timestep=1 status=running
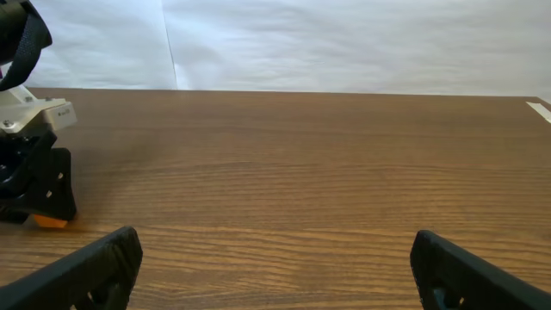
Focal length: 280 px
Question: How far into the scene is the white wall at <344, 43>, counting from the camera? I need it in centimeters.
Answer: 55.0 centimeters

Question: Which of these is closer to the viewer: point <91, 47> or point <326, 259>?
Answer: Point <326, 259>

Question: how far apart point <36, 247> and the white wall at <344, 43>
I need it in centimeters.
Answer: 56.3 centimeters

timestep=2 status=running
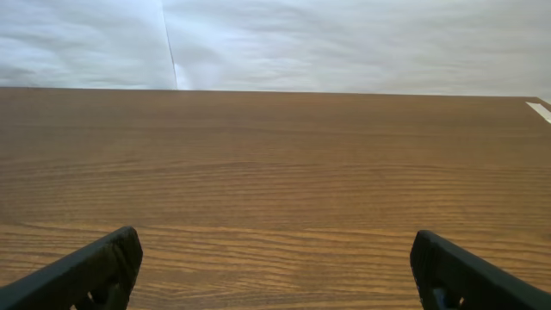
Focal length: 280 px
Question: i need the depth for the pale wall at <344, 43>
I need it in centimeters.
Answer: 55.0 centimeters

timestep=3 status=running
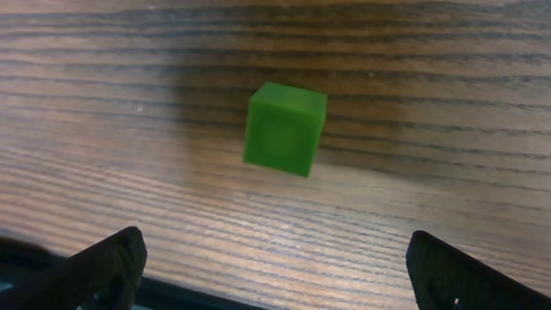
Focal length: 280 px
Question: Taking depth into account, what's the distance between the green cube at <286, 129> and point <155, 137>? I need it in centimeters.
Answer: 7.6 centimeters

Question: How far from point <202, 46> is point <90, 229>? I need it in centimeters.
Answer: 14.7 centimeters

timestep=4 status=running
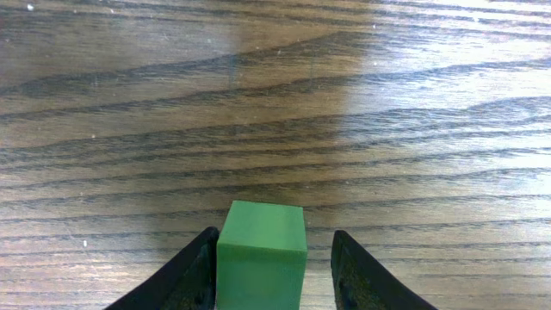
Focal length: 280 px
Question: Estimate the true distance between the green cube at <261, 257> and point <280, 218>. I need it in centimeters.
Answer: 1.7 centimeters

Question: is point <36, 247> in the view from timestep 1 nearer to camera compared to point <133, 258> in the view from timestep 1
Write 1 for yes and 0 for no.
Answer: 0

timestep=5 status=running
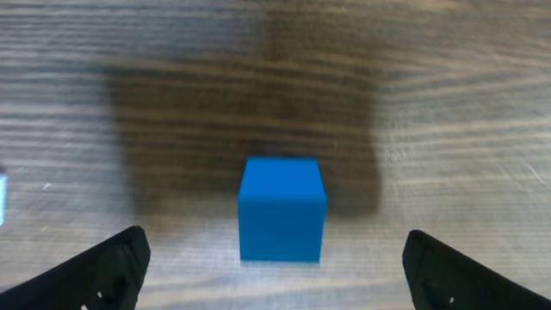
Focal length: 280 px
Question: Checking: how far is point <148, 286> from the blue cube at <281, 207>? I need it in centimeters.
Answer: 9.1 centimeters

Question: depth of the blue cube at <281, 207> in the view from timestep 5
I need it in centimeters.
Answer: 8.1 centimeters

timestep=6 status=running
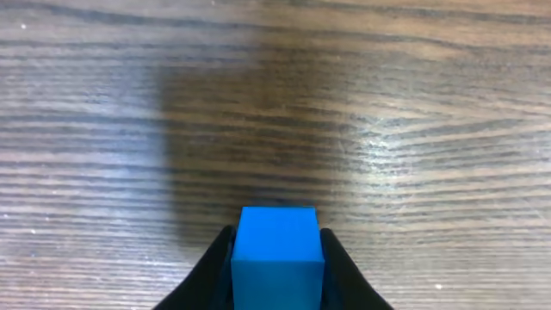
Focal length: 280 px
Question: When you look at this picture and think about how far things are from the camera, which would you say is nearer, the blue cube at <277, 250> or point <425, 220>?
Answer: The blue cube at <277, 250>

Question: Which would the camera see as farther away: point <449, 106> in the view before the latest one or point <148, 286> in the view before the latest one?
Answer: Point <148, 286> in the view before the latest one

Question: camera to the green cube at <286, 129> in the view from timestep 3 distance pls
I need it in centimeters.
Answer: 9.8 centimeters

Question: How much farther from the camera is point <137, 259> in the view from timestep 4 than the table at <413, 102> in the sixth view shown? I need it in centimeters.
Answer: 2.8 centimeters

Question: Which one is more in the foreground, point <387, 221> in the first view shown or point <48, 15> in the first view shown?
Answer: Point <387, 221> in the first view shown

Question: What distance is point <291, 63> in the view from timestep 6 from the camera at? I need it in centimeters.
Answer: 8.1 centimeters

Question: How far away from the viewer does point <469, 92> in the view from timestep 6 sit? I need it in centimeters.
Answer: 8.5 centimeters

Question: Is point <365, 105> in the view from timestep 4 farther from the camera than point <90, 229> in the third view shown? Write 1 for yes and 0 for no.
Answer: 0

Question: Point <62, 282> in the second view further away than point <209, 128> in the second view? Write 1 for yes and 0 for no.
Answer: 0

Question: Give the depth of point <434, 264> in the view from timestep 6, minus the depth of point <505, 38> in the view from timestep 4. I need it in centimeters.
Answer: 2.5 centimeters

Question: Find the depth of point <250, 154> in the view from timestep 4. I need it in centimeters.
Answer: 9.8 centimeters

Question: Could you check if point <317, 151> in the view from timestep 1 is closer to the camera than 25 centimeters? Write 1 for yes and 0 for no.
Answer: 0

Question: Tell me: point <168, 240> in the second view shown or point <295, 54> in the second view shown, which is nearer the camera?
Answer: Point <168, 240> in the second view shown

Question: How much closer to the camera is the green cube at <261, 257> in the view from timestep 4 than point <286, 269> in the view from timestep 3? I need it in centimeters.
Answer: 8.7 centimeters

